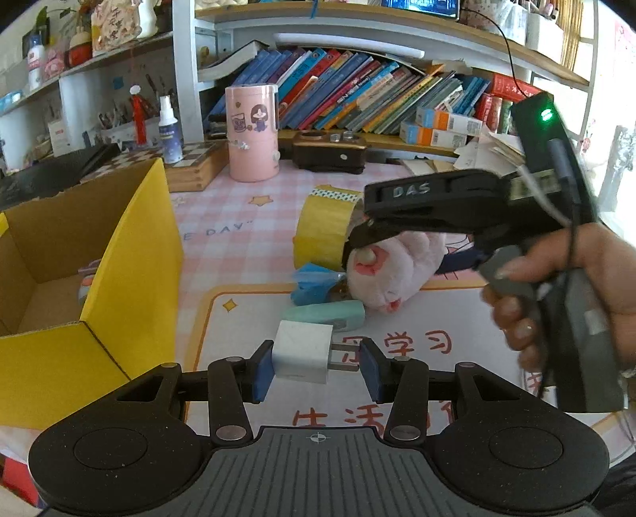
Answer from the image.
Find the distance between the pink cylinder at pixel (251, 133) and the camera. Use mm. around 420 mm
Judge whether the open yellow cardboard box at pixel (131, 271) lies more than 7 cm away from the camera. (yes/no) yes
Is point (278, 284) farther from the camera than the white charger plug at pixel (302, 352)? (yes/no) yes
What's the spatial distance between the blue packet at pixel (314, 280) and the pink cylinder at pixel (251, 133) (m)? around 0.307 m
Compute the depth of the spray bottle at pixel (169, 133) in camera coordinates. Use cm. around 40.2 cm
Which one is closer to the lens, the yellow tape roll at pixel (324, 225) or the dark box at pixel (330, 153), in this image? the yellow tape roll
